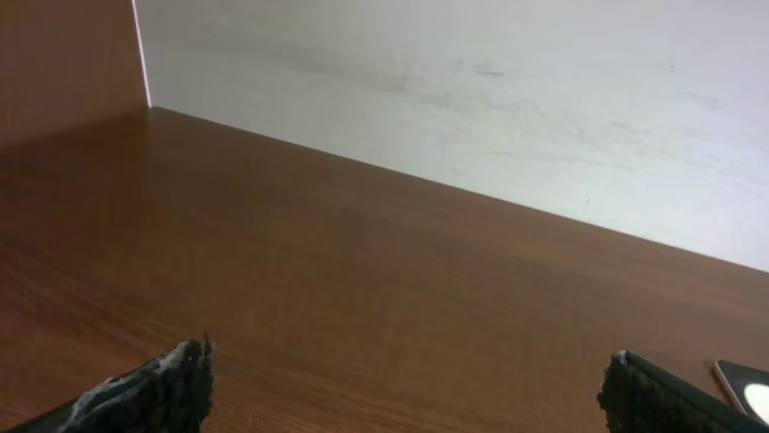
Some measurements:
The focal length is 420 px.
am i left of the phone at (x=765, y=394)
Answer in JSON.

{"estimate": true}

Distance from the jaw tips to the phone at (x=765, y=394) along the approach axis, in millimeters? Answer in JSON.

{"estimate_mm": 188}

